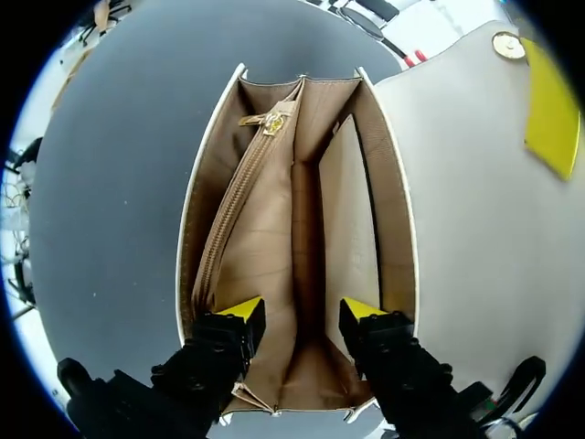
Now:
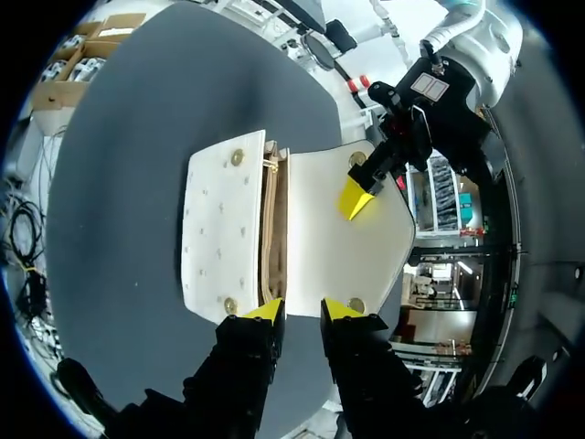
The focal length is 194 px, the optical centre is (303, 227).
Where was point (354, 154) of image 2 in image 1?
moved
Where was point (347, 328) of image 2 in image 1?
on the gripper
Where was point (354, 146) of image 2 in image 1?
moved
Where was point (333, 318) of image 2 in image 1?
on the gripper
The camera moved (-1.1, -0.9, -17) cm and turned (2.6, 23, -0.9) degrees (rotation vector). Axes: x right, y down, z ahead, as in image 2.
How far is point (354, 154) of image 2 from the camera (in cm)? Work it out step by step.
Match in image 1: it moved, so can't triangulate
Depth by eye: about 18.3 cm
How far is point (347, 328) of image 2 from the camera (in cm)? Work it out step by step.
Match in image 1: it moves with the camera, so can't triangulate
Depth by eye: about 7.9 cm
